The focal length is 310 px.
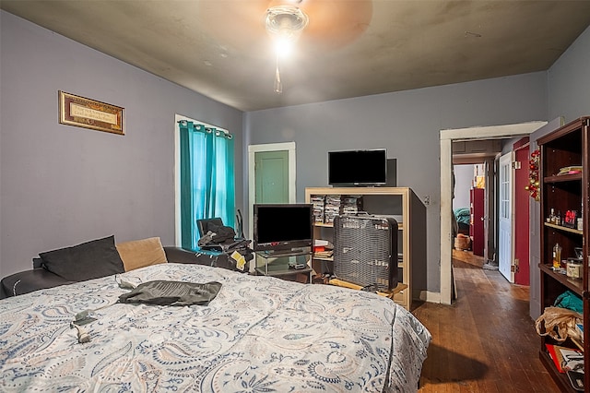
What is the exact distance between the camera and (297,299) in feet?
5.32

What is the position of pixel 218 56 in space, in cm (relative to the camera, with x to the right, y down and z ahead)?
(-70, -129, 286)

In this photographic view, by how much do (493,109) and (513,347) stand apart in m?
2.44

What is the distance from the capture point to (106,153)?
284 centimetres

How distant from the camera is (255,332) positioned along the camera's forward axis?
1215 millimetres

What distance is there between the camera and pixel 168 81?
3.48 metres

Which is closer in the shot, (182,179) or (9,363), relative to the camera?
(9,363)

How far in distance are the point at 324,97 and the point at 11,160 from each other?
325cm

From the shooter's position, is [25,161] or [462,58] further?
[462,58]

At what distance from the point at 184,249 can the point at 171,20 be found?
2.15 metres

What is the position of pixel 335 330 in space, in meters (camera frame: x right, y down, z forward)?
(0.16, 0.53, 1.22)

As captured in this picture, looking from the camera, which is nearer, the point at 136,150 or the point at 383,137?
the point at 136,150

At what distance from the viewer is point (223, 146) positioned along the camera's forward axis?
4.31 metres

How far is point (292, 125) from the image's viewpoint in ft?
14.9

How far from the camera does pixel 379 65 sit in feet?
10.1

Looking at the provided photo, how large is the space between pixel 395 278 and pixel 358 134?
1.99 metres

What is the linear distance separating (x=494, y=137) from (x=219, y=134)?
133 inches

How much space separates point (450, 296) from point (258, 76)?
3.33 metres

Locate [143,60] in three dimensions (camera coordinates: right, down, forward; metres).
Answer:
(-1.44, -1.29, 2.95)

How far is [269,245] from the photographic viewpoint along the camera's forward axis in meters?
3.60

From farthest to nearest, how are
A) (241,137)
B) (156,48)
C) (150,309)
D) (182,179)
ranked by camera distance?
(241,137) → (182,179) → (156,48) → (150,309)

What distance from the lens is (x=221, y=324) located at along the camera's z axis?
4.26 feet

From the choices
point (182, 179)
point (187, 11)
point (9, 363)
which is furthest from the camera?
point (182, 179)
